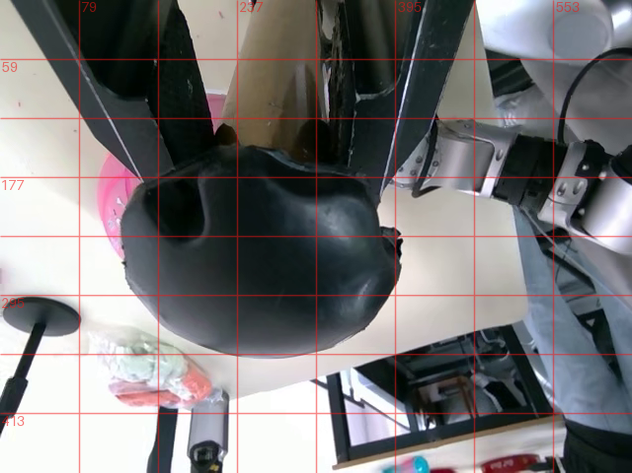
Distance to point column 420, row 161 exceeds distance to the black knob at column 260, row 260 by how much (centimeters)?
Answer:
roughly 26.5 centimetres
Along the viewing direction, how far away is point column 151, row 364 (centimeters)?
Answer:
roughly 63.9 centimetres
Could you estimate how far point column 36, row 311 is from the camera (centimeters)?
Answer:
roughly 55.6 centimetres
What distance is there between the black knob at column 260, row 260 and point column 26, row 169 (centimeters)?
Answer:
roughly 44.5 centimetres
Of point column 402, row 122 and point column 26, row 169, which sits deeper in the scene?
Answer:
point column 26, row 169
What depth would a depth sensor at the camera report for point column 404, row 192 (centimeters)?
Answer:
roughly 46.3 centimetres
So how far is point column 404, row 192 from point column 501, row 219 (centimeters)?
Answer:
roughly 15.7 centimetres
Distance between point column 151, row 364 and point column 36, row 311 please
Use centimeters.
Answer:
roughly 18.8 centimetres
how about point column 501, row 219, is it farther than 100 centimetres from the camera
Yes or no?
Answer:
no
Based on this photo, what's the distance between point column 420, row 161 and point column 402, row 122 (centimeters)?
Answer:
roughly 27.2 centimetres
